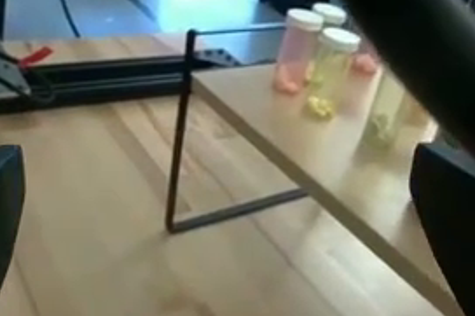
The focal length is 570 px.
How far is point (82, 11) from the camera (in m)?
3.14
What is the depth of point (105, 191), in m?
0.53
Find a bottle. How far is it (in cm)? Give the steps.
Position in the image: (339, 44)
Edges: (319, 115), (342, 29)
Span in pixels = √((342 − 319)² + (115 − 29)²) = 89 px
Actual span ≈ 6.5 cm
Depth = focal length × actual span ÷ span in pixels = 570 × 6.5 ÷ 89 = 41.6 cm
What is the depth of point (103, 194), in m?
0.52
